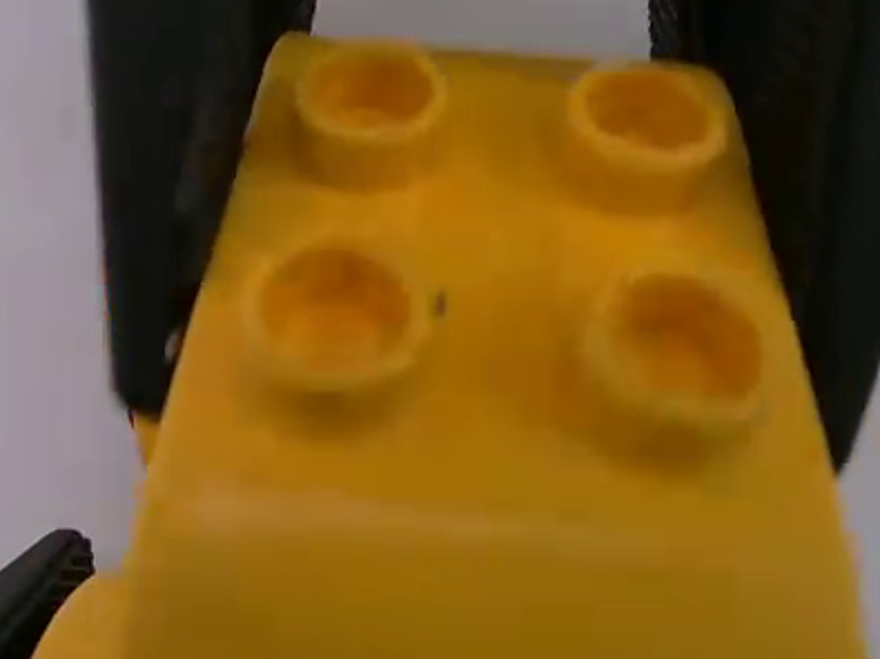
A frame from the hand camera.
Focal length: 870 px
(1) depth of the yellow block at (x=489, y=517)
Report lengths in inches.
Solution: 1.6 inches
(2) how do i move the hand so it points straight at the yellow block at (x=489, y=517), left/right and up/down
Report lengths in inches.
Solution: 0.2 inches right, then 1.7 inches up
